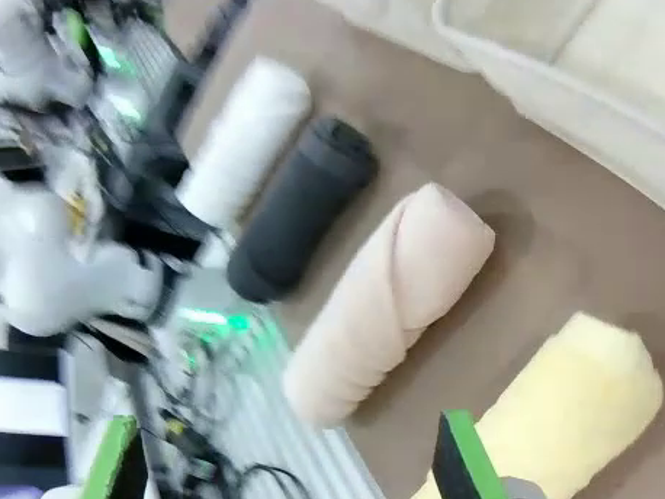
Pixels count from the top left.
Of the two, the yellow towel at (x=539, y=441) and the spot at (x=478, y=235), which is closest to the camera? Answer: the yellow towel at (x=539, y=441)
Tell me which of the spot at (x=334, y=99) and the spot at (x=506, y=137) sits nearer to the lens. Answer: the spot at (x=506, y=137)
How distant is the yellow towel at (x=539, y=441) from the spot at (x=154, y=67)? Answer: 73.4 inches
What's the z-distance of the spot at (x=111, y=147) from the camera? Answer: 74.3 inches
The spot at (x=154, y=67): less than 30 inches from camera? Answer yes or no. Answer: no
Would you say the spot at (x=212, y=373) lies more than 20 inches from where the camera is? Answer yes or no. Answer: yes
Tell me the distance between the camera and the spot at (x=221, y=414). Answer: 33.8 inches
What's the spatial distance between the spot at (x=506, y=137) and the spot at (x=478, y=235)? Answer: 4.1 inches
